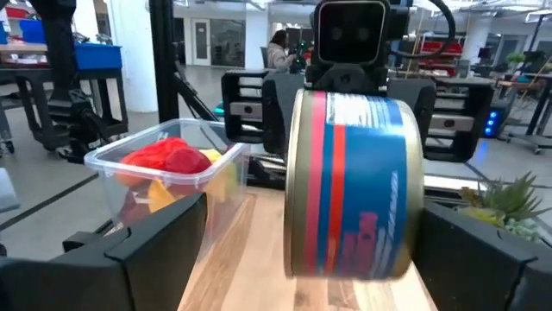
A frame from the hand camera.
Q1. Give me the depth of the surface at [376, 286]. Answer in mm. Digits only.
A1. 393

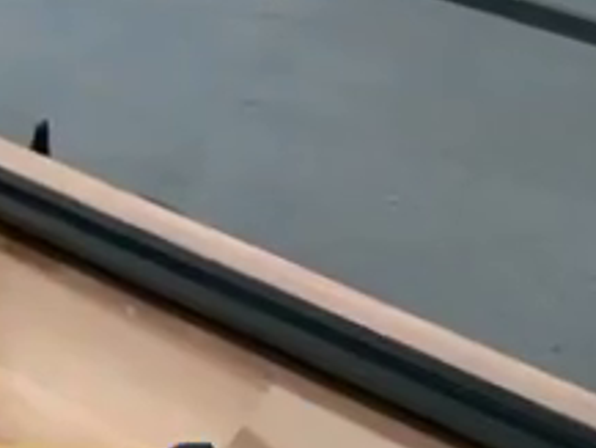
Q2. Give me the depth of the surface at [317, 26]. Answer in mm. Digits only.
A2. 1916

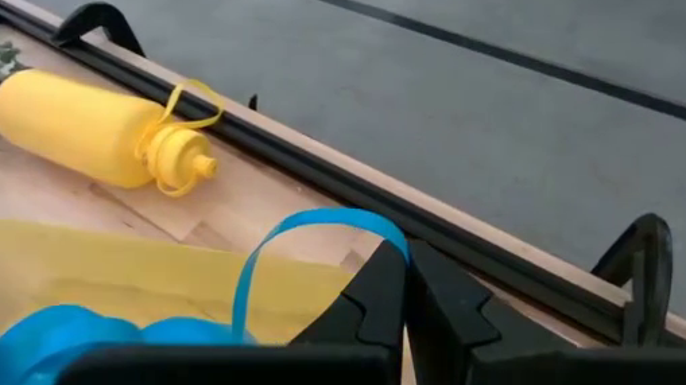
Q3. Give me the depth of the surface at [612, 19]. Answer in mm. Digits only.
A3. 1906

